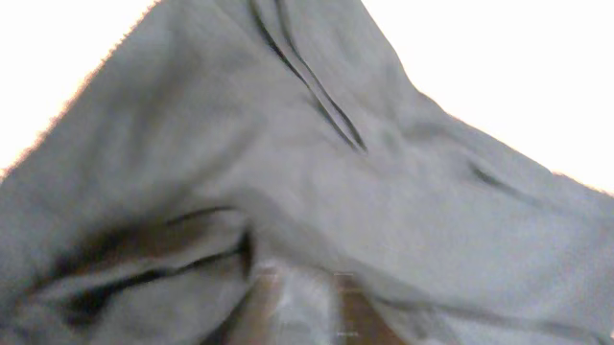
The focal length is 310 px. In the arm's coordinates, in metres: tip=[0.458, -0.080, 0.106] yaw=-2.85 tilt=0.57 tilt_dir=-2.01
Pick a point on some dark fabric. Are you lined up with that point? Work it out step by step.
Dark fabric: at (250, 172)
Going straight down, the gripper lands at: (238, 220)
Offset right in the picture ≈ 0.008 m
Offset up in the picture ≈ 0.030 m
Picture right, in the arm's axes = (cos(yaw), sin(yaw)) = (cos(-2.85), sin(-2.85)) = (-0.958, -0.287)
Picture up, in the arm's axes = (-sin(yaw), cos(yaw)) = (0.287, -0.958)
Move = offset right · picture right + offset up · picture up = 0.008 · (-0.958, -0.287) + 0.030 · (0.287, -0.958) = (0.001, -0.031) m
Goal = tip + move = (0.458, -0.080) + (0.001, -0.031) = (0.459, -0.111) m
Distance to move = √(0.001² + (-0.031)²) = 0.031 m
Lined up (within 0.02 m)? 0.031 ≥ 0.02, so no
